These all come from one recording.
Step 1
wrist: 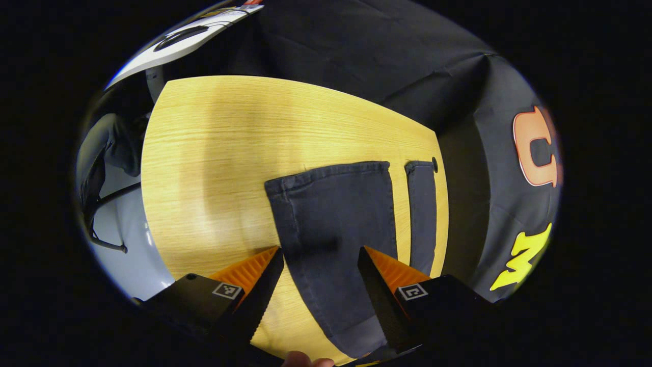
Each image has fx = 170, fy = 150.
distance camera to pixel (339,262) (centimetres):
18
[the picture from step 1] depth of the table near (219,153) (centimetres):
12
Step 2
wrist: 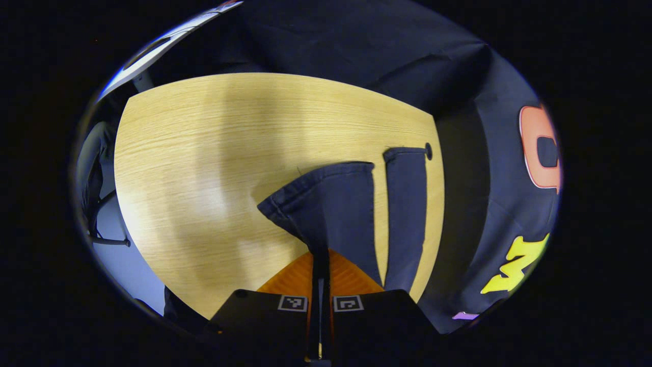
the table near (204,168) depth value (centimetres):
13
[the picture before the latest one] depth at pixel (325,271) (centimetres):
17
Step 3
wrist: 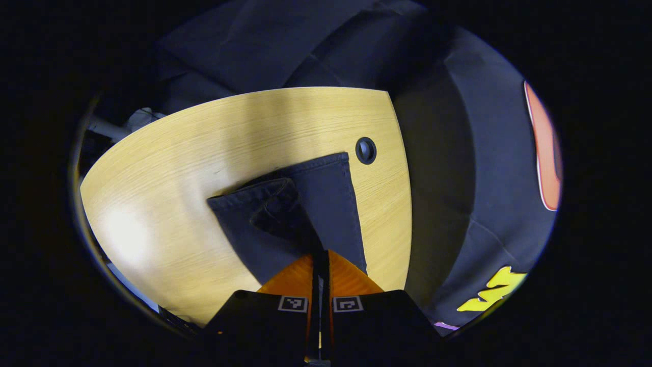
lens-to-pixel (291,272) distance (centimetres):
10
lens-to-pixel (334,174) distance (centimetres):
26
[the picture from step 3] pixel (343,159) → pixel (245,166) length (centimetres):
15
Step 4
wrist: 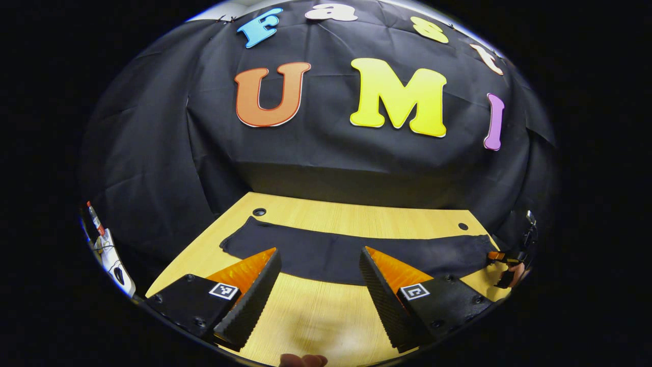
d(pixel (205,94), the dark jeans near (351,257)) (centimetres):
73
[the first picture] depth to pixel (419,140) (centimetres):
36
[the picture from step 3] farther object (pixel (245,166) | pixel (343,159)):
pixel (343,159)
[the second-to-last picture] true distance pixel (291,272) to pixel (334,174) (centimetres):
19
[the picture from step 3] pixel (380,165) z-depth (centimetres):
32
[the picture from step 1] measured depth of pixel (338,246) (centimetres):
18
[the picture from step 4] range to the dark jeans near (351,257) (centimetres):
38
